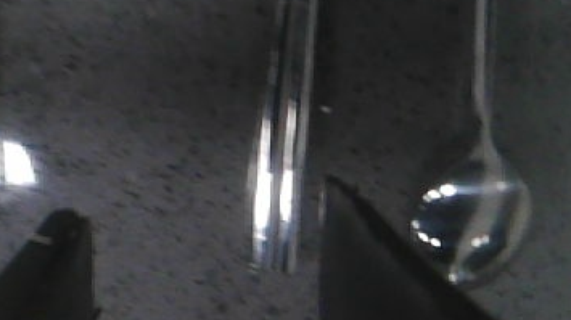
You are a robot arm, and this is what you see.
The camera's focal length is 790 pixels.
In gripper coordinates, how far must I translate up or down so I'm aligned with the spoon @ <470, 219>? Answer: down 6 cm
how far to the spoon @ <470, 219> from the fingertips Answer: 15 cm
